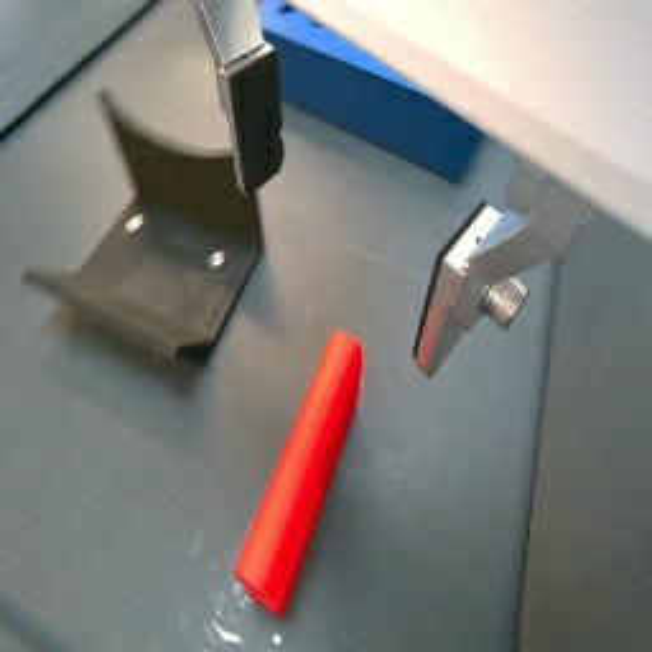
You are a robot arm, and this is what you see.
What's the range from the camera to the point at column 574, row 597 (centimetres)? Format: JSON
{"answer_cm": 17.7}

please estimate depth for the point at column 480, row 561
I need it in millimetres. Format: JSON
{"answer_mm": 208}

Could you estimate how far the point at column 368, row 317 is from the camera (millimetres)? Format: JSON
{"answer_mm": 279}

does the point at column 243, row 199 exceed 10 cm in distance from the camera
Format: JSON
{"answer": true}

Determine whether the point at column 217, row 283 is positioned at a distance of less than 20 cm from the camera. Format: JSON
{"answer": false}

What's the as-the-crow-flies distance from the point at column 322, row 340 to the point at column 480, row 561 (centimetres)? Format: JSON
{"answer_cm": 13.5}

